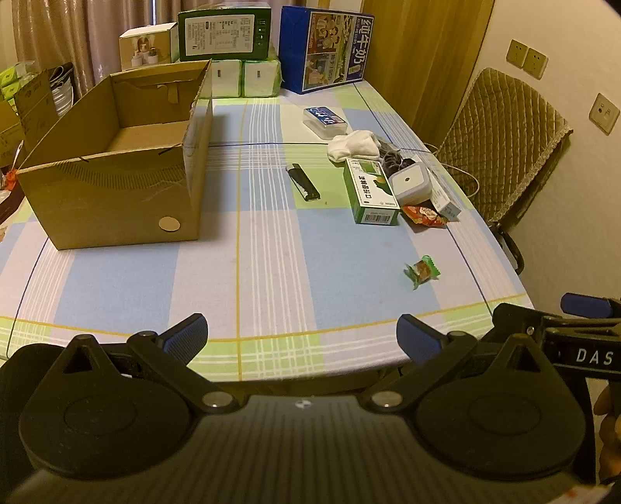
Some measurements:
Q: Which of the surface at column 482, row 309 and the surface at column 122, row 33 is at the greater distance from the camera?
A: The surface at column 122, row 33
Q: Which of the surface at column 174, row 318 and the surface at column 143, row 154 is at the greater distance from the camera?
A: The surface at column 174, row 318
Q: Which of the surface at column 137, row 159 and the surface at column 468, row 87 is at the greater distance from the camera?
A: The surface at column 468, row 87
